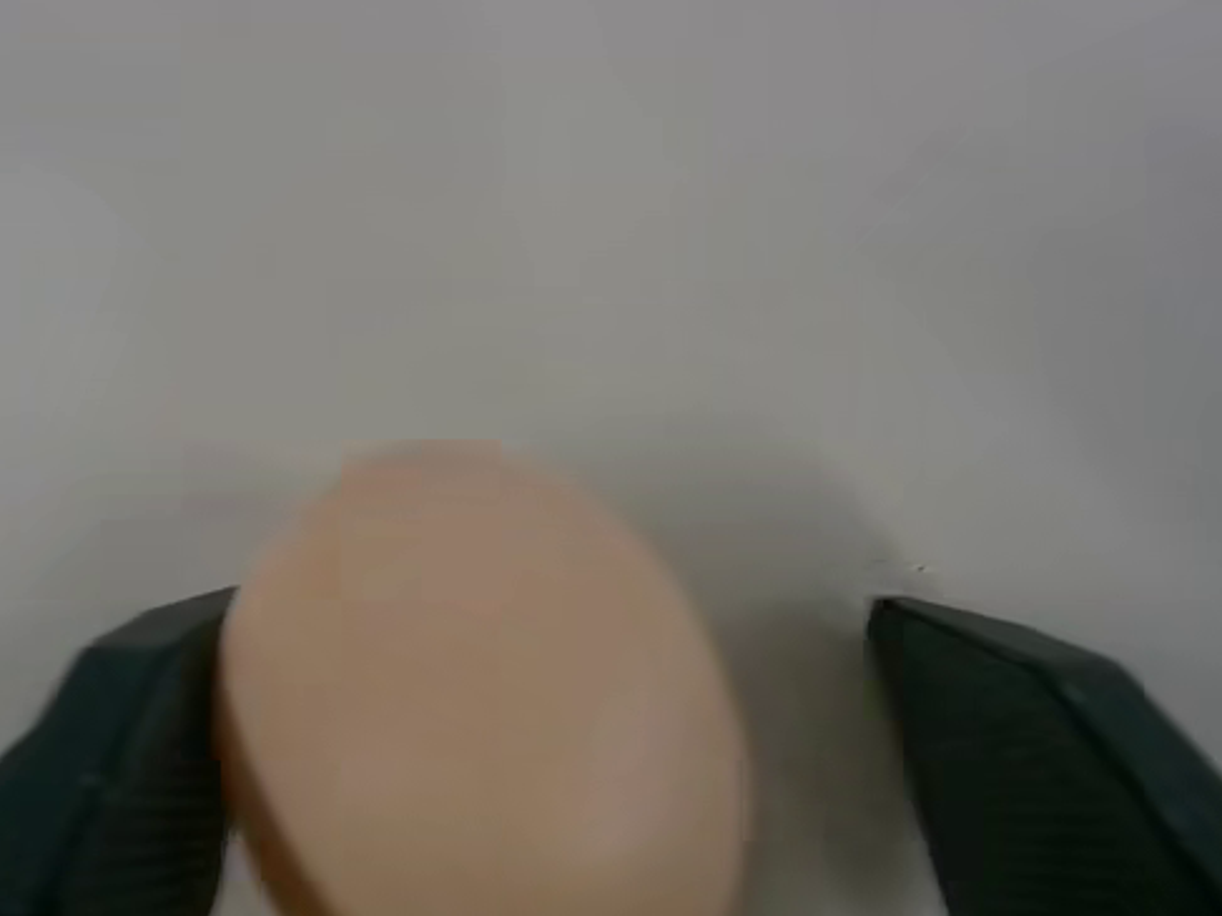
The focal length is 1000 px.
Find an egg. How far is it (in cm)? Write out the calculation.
Pixel: (483, 729)
Endpoints: (253, 863), (707, 636)
Size in pixels = sqrt((707 - 253)^2 + (863 - 636)^2) = 508 px
Physical size ≈ 4.1 cm
Depth = focal length * physical size / size in pixels = 1000 * 4.1 / 508 = 8.1 cm
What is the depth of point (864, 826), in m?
0.10
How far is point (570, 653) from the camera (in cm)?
7.7
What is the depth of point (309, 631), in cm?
7.9
